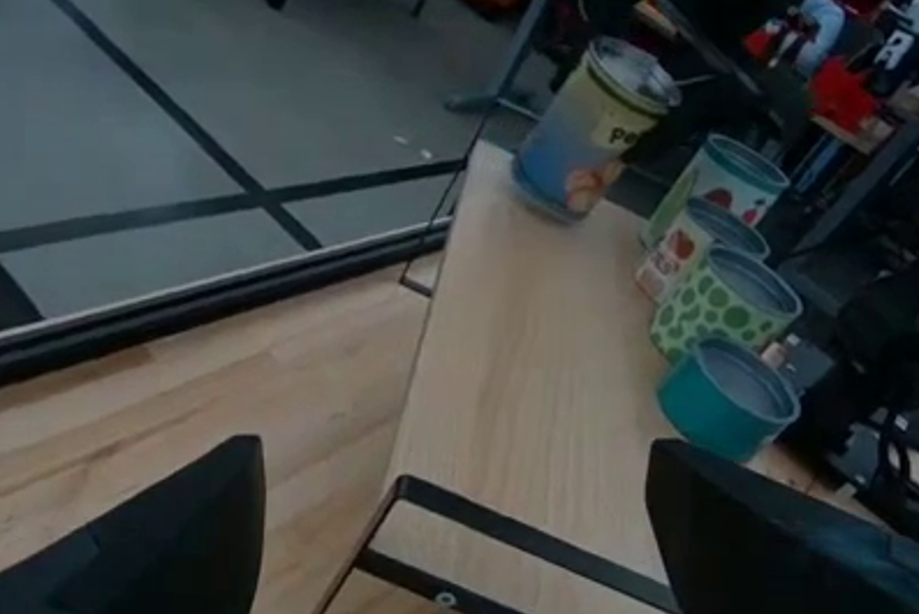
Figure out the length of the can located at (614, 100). 11.7 centimetres
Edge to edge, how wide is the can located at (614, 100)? 5.6 centimetres
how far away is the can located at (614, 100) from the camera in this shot 46.3 centimetres
